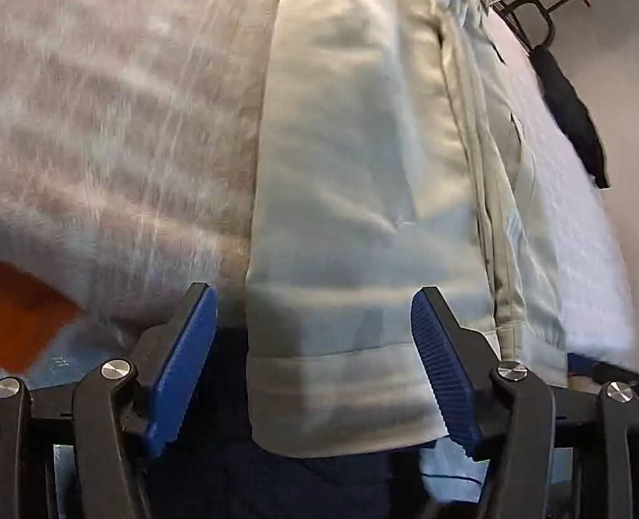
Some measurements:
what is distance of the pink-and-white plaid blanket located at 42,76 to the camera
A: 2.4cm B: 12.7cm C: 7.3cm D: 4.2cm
B

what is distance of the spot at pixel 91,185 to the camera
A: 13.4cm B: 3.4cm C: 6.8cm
A

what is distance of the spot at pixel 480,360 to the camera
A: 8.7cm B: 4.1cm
A

